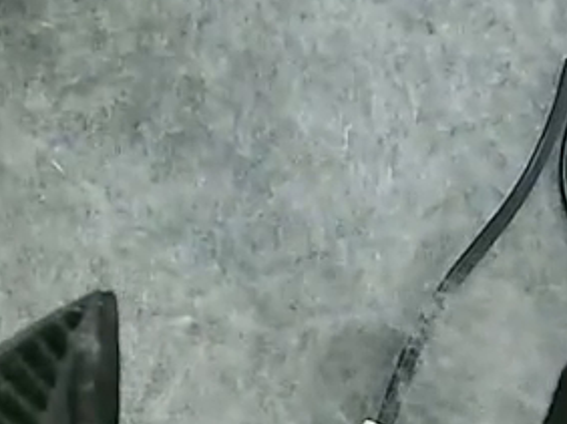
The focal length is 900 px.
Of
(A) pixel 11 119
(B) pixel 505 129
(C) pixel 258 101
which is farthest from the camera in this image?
(B) pixel 505 129

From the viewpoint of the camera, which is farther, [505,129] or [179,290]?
[505,129]

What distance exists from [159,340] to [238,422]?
0.03 m

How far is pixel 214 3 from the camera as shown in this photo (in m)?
0.26

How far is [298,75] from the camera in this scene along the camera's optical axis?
0.890 ft

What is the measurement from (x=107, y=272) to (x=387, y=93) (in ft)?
0.33

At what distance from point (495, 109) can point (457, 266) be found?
0.05 metres

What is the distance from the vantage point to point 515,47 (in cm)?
29.3

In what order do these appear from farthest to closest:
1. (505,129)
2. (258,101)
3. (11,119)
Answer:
(505,129) → (258,101) → (11,119)

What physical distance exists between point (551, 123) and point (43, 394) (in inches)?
8.55

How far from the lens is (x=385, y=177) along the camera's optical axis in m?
0.28

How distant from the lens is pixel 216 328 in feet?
0.86

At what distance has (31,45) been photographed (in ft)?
0.81

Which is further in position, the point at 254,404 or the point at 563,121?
the point at 563,121

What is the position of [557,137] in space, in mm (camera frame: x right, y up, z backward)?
(86, 24, -296)

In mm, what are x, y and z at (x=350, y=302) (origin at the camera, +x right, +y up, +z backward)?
(20, -27, -273)

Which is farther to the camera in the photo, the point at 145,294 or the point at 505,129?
the point at 505,129

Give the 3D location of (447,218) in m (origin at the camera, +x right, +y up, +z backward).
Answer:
(0.050, -0.002, -0.284)

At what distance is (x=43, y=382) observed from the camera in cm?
10.9

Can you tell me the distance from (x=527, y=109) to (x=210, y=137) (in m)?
0.10

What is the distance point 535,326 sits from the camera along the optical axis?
292 mm

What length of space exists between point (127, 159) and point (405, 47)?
0.305 feet

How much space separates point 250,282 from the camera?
0.868ft
